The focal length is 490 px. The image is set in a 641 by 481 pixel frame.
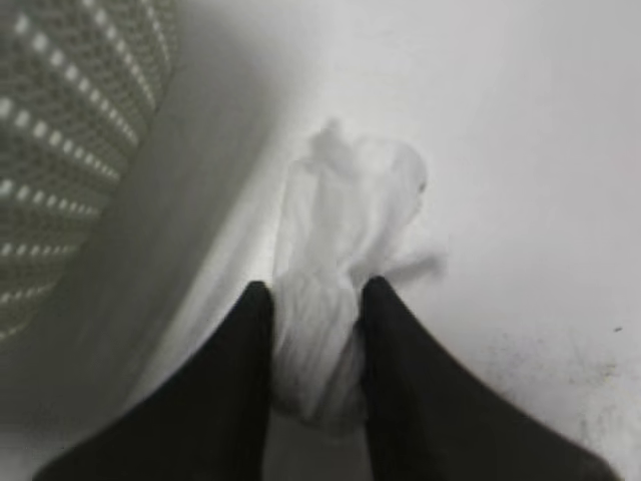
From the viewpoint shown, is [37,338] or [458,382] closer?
[458,382]

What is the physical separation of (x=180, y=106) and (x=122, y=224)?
33 millimetres

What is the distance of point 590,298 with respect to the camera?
0.12 metres

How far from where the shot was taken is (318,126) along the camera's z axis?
0.409ft

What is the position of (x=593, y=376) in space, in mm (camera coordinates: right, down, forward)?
(62, 35, 113)

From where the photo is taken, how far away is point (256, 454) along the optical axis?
96 mm

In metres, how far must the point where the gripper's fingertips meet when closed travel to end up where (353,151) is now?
0.04

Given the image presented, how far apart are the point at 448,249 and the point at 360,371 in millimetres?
36

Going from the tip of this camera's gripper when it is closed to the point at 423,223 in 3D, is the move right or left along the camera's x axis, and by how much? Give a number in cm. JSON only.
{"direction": "right", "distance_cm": 2.6}

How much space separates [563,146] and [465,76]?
3.0cm

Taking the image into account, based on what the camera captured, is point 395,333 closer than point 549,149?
Yes

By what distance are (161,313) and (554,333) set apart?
9.2cm

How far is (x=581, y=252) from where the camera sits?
4.63 inches

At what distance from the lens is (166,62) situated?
11.9 centimetres

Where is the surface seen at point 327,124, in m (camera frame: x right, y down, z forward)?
(0.001, -0.025, 0.125)

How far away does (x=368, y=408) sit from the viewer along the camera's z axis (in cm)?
11.0

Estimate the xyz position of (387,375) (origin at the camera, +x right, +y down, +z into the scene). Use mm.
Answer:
(12, 27, 88)

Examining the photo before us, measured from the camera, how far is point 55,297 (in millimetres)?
120

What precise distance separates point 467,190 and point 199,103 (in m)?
0.07

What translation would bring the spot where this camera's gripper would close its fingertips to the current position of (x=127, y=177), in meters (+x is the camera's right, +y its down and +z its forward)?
(-0.048, -0.037, 0.003)

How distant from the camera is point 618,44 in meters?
0.12

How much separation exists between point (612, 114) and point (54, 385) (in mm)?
150

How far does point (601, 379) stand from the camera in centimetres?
11.3
